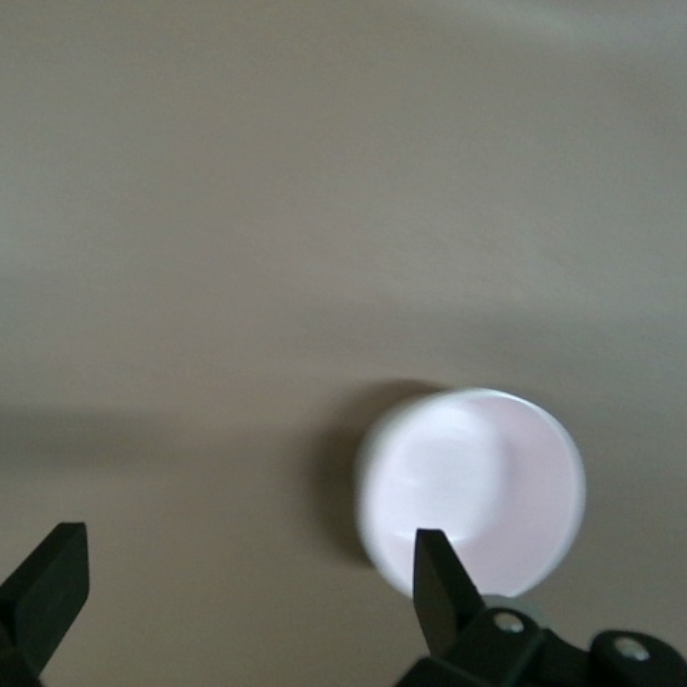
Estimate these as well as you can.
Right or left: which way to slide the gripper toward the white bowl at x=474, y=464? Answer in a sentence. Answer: To reach the white bowl, the hand has to go right.
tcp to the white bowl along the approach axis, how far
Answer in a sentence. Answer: Along where the gripper points, the separation between its tips and the white bowl is 5.9 in.
